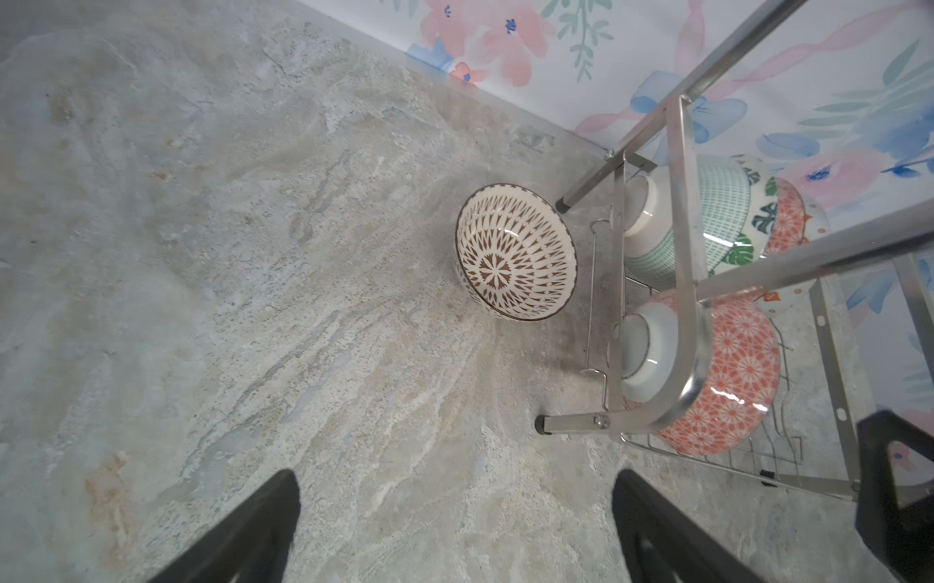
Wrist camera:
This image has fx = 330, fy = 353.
The left/right displacement of the dish rack @ (x=805, y=268) relative to the tool tip is 15.3cm to the right.
Lining my fingers up with the brown lattice bowl @ (x=517, y=258) takes a sideways move of 5.9cm to the right.
The fingertips would come level with the brown lattice bowl @ (x=517, y=258) after a forward move of 23.7cm.
The TCP, moving up or down in the tool frame to center on the dish rack @ (x=805, y=268), needs to go 3.5cm up.
